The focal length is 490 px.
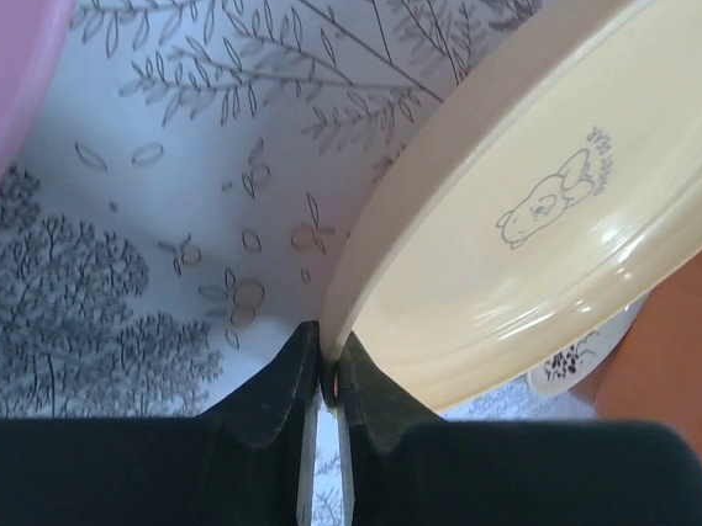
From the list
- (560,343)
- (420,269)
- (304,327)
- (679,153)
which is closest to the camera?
(304,327)

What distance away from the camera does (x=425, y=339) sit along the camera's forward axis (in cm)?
19.6

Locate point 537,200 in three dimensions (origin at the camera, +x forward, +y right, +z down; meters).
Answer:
(0.169, 0.064, -0.021)

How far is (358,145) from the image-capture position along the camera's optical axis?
147 mm

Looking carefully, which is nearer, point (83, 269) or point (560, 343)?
point (83, 269)

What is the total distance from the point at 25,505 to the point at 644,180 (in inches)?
8.60

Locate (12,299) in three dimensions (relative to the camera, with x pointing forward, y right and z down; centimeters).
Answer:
(10.4, -7.6, 0.8)

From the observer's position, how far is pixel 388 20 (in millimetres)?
134

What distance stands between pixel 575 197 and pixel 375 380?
121 millimetres

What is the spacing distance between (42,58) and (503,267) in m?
0.168

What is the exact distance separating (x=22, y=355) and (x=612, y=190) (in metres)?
0.201

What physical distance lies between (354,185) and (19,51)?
0.324 ft

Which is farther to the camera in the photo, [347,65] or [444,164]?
[347,65]

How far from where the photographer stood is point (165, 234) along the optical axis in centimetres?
12.1

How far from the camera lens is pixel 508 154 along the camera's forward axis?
0.144 metres

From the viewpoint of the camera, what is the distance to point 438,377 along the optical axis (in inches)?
8.37

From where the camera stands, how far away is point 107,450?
0.032 m

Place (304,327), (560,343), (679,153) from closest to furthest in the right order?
1. (304,327)
2. (679,153)
3. (560,343)

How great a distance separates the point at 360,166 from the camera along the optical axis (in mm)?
151

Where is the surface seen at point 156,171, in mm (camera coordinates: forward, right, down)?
(112, -46, -21)

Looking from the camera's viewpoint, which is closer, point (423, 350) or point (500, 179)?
point (500, 179)

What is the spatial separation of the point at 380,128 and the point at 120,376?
4.11 inches

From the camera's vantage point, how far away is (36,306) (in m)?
0.108
